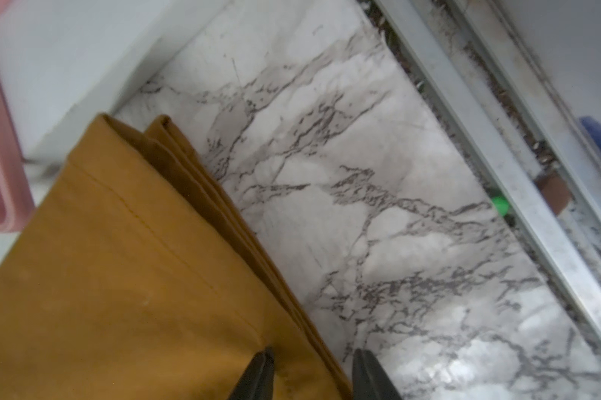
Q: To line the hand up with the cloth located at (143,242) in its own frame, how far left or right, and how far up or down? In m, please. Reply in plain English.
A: The alignment correction needed for the cloth located at (143,242) in gripper coordinates is 0.071m left and 0.036m up.
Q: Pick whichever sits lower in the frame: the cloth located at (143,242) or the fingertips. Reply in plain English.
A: The fingertips are lower in the frame.
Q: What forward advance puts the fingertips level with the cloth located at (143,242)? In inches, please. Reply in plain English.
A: The axial distance from the jaws to the cloth located at (143,242) is 1.0in.
